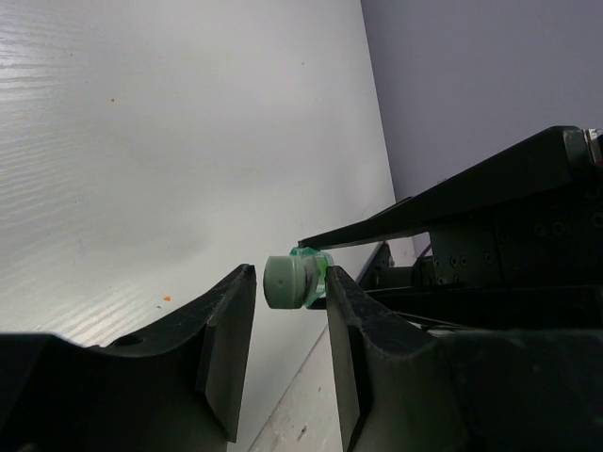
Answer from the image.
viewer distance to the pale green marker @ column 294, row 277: 13 centimeters
